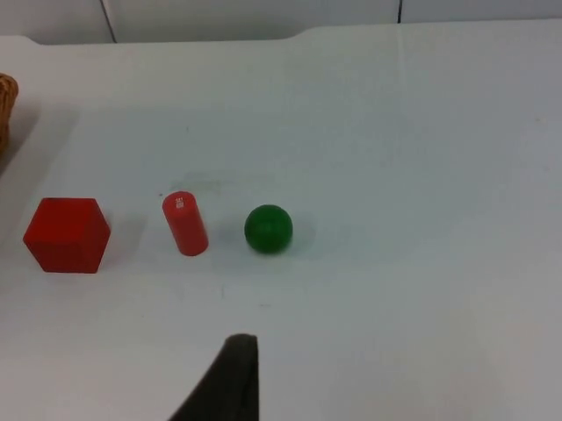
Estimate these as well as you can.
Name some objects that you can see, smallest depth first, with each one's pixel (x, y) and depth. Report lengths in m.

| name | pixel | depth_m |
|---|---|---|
| red cylinder | [180, 210] | 0.447 |
| red cube | [63, 235] | 0.452 |
| green ball | [268, 229] | 0.460 |

